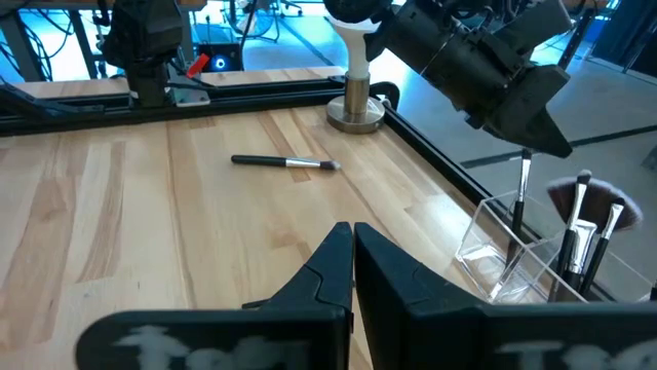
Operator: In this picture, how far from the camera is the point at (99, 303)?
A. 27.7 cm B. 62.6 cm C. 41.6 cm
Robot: A. 27.7 cm
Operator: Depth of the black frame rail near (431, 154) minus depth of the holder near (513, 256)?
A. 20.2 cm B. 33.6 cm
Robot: A. 20.2 cm
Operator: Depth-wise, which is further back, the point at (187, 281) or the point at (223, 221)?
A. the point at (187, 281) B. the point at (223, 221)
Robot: B. the point at (223, 221)
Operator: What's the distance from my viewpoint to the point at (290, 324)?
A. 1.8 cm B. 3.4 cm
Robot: B. 3.4 cm
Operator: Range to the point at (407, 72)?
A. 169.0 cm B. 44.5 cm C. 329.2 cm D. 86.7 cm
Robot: C. 329.2 cm
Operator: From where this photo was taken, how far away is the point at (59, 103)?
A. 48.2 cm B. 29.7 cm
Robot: A. 48.2 cm
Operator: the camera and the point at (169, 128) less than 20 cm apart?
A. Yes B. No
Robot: B. No
